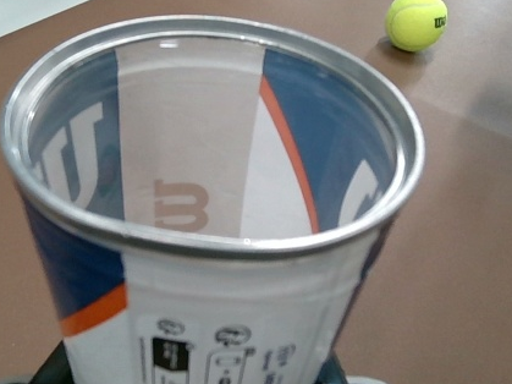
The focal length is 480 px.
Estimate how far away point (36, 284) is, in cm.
29.2
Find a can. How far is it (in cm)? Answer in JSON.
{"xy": [199, 253], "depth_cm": 7.3}
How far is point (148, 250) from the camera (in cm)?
7.3
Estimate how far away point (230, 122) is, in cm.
14.2
